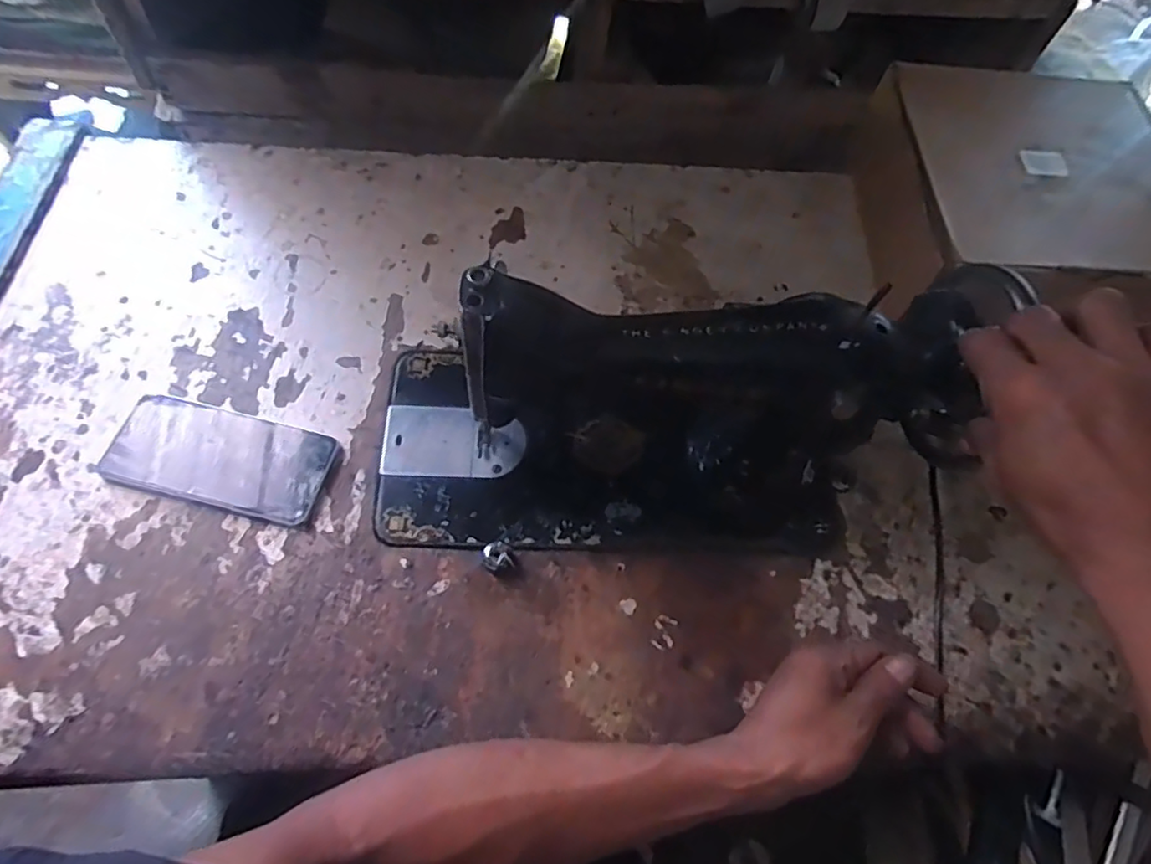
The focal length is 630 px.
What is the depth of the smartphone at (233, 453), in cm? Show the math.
Edge pixels: (117, 433), (323, 485)
Real span across the view ≈ 16.9 cm
Span in the image = √((323 - 117)² + (485 - 433)²) = 212 px
Depth = focal length · real span / span in the image = 630 · 16.9 / 212 = 50.2 cm
